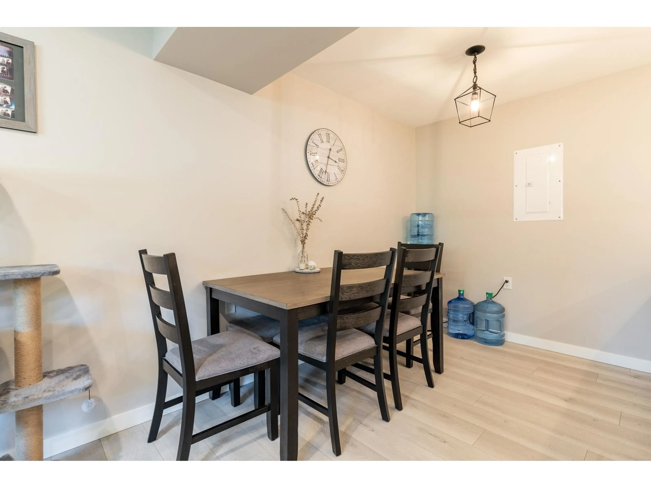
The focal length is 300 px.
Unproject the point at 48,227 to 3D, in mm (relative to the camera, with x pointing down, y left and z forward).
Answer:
(-74, 1261, 1373)

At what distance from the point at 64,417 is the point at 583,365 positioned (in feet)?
11.2

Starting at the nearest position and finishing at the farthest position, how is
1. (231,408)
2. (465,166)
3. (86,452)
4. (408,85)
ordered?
(86,452), (231,408), (408,85), (465,166)

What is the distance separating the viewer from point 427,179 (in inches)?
138

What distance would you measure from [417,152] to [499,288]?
176cm

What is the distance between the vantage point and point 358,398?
190 cm

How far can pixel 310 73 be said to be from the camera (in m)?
2.33

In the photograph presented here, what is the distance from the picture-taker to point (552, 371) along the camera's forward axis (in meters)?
2.27

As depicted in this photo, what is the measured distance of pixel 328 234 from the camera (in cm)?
261

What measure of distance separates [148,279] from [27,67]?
41.3 inches

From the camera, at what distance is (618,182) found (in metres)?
2.35

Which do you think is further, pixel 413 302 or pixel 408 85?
pixel 408 85

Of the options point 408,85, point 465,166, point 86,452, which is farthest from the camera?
point 465,166

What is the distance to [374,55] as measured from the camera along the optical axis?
6.82ft

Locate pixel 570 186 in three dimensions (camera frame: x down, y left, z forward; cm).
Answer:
(-49, -209, 257)

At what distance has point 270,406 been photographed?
1.47 m

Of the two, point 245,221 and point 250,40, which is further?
point 245,221

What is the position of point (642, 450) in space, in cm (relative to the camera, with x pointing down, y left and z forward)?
(97, -149, 142)

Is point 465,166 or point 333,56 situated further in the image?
point 465,166

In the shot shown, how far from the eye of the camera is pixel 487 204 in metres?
3.04

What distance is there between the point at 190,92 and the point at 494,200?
9.18 ft

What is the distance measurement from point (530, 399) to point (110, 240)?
102 inches

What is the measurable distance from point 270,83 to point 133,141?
2.90 feet
